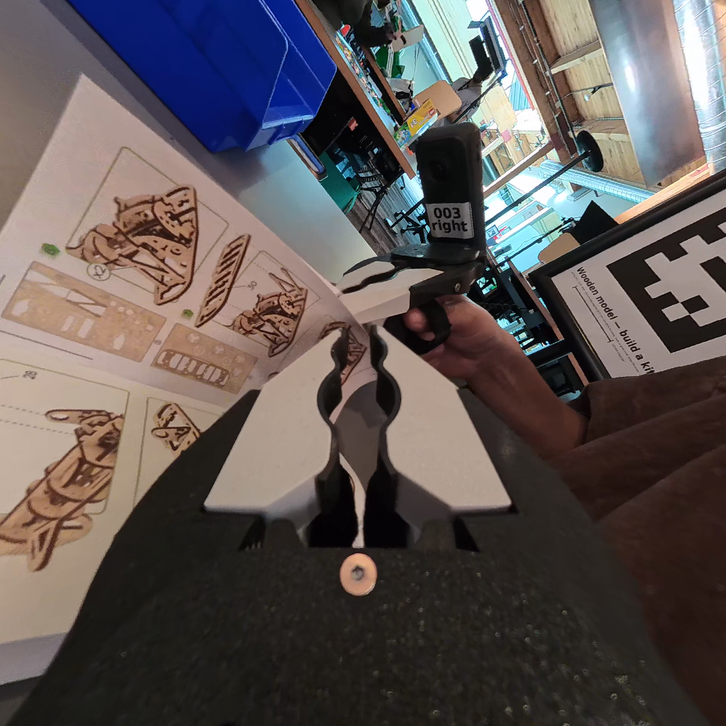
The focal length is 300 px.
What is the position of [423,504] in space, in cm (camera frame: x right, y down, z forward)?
(1.3, 3.1, 6.8)

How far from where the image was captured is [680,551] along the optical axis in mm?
201

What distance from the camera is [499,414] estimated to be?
33.0 centimetres

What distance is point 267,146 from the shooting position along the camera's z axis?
354mm

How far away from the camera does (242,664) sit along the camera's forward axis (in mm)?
41

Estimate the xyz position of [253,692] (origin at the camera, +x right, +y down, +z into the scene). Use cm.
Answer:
(-1.4, 4.2, 3.9)

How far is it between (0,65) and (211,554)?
0.828ft

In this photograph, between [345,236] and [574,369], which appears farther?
[574,369]

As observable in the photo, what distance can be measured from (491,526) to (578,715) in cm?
2.6

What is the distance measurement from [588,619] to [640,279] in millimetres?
529

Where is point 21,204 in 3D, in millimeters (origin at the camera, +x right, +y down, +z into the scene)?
(-108, -50, 96)

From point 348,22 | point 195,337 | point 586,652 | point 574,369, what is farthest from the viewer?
point 574,369

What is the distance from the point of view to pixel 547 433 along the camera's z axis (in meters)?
0.326

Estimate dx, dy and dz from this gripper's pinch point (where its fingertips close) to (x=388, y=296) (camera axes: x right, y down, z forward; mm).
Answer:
(15, -26, 33)

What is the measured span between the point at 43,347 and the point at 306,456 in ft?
0.359

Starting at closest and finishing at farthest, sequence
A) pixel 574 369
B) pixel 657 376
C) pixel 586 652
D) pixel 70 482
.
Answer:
pixel 586 652 → pixel 70 482 → pixel 657 376 → pixel 574 369

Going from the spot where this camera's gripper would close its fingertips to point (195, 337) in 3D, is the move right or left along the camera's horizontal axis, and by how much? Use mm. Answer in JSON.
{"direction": "left", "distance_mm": 75}

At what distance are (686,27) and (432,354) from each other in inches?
156.67

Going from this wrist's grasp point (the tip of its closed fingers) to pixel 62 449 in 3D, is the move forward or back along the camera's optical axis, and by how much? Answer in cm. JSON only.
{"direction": "back", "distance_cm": 4.9}

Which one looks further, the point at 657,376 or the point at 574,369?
the point at 574,369

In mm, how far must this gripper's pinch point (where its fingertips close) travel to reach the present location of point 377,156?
1707

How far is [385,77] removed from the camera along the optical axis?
2.125m

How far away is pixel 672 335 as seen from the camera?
382mm

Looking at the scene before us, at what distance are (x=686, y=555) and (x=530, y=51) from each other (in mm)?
7369

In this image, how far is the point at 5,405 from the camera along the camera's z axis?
0.321 ft

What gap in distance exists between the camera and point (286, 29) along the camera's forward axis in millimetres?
339

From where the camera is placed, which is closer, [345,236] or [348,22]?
[345,236]
